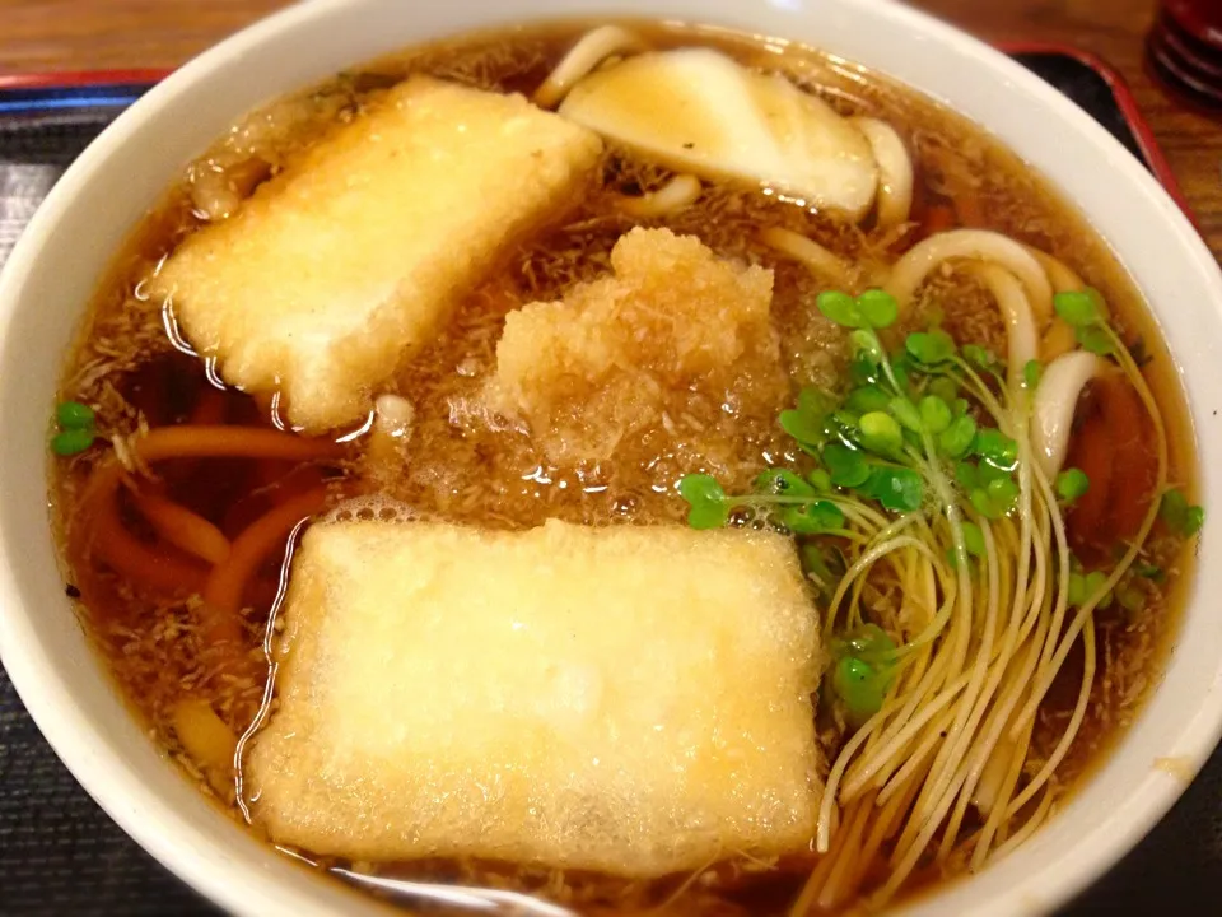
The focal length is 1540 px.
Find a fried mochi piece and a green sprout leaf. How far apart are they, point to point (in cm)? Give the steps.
Fried mochi piece: at (540, 698), depth ≈ 20.3 cm
Green sprout leaf: at (863, 671), depth ≈ 21.3 cm
Difference in the image plane ≈ 4.4 cm
Depth difference = 21.3 - 20.3 = 1.0 cm
Straight-line distance = √(difference in the image plane² + depth difference²) = √(4.4² + 1.0²) = 4.5 cm
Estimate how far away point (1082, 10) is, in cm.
31.5
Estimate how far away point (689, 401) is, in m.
0.23
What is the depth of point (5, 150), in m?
0.26
